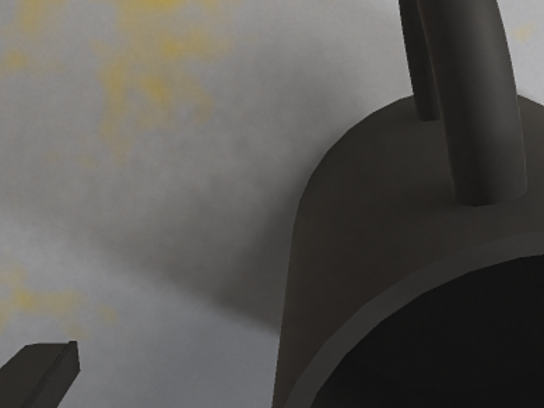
how far away is the mug at <516, 337> from the point at <146, 359>

88 millimetres

Let me know the depth of the mug at <516, 337>.

173 millimetres

Does the gap between the lens and the point at <146, 359> exceed 300 millimetres? True or false?

false

what depth is the point at <288, 25> at

155 millimetres

Does the point at <281, 393> or the point at <284, 190> sit farther from the camera?

the point at <284, 190>

what is distance of the point at <432, 319> to the camera

172 millimetres

Depth to the point at <404, 88>, please.

157 millimetres

